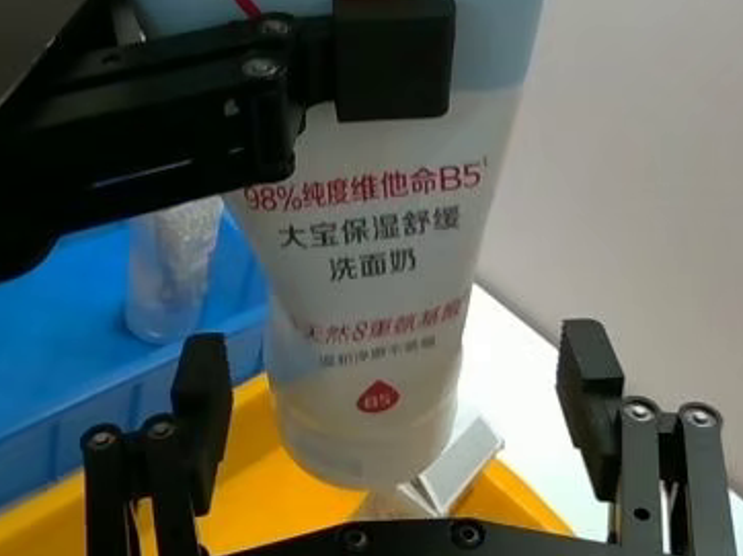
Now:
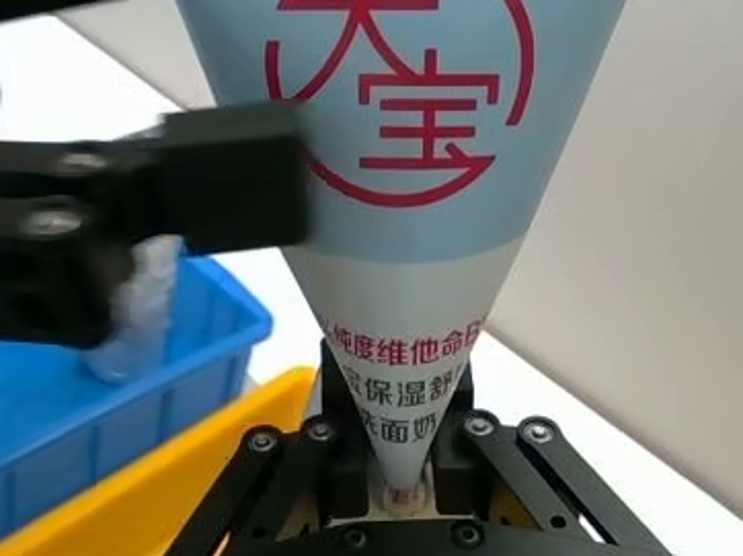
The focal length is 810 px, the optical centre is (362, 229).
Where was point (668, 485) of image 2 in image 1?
hidden
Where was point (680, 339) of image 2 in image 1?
[708, 331]
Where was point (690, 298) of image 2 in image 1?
[722, 291]
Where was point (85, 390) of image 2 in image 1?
[125, 348]
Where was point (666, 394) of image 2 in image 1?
[690, 385]
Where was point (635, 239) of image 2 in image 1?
[671, 229]
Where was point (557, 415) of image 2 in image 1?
hidden
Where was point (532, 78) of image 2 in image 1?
moved
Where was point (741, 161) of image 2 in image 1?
out of view
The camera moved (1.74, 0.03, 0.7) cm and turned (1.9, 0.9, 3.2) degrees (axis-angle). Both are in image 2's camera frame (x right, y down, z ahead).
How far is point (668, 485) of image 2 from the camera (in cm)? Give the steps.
Same point in image 1: hidden, so can't triangulate
Depth ≈ 54.1 cm
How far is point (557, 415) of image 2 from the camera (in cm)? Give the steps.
Same point in image 1: hidden, so can't triangulate
Depth ≈ 56.8 cm
